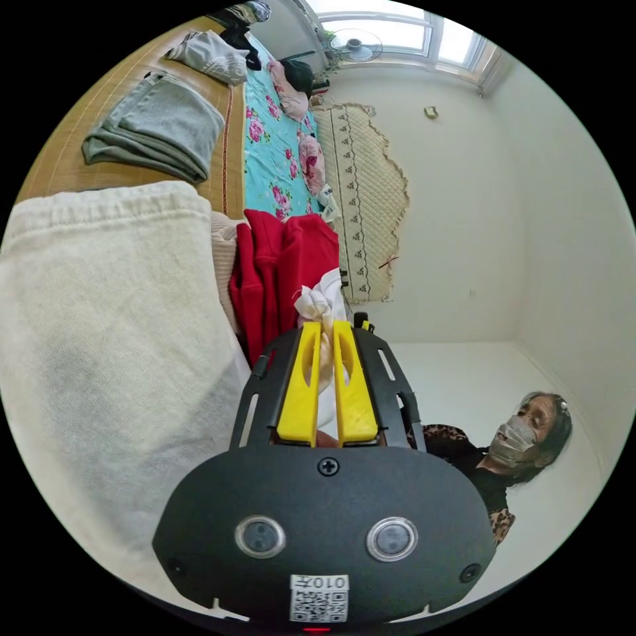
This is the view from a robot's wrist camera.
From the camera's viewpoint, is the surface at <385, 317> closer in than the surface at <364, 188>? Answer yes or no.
No
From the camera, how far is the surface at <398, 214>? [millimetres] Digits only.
1165
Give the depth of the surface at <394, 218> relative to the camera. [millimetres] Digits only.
1186
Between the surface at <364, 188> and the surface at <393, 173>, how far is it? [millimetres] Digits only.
261
